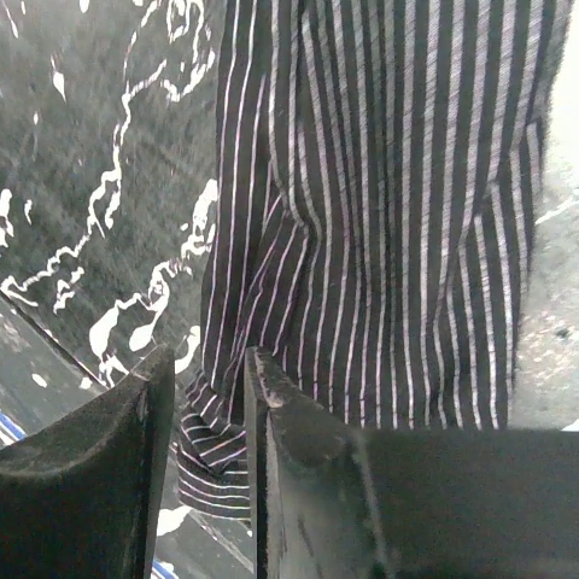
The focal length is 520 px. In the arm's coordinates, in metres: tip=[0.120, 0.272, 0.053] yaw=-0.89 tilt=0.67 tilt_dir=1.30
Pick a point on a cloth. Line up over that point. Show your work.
Cloth: at (384, 101)
Going straight down, the gripper lands at: (256, 311)
Offset right in the picture ~ 0.038 m
Offset up in the picture ~ 0.069 m
Picture right, in the arm's axes = (cos(yaw), sin(yaw)) = (cos(-0.89), sin(-0.89)) = (0.629, -0.777)
Picture up, in the arm's axes = (-sin(yaw), cos(yaw)) = (0.777, 0.629)
Move = offset right * picture right + offset up * picture up = 0.038 * (0.629, -0.777) + 0.069 * (0.777, 0.629) = (0.078, 0.014) m
Target = tip + move = (0.120, 0.272) + (0.078, 0.014) = (0.198, 0.286) m
Distance to move = sqrt(0.078**2 + 0.014**2) = 0.079 m
Already lined up (within 0.02 m)? 0.079 >= 0.02, so no
